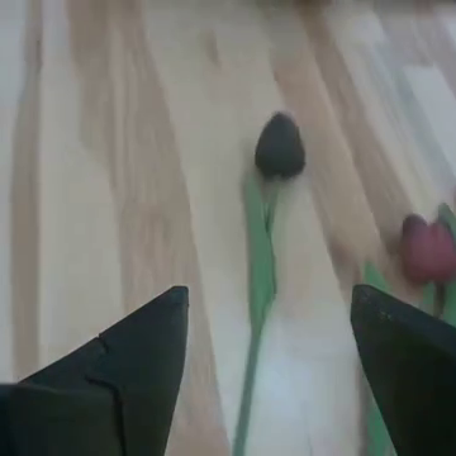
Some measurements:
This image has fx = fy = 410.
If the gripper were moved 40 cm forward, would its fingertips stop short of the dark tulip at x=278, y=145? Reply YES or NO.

NO

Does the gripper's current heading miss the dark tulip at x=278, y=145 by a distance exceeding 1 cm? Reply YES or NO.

YES

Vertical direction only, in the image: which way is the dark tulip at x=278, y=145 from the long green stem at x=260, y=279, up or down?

Up

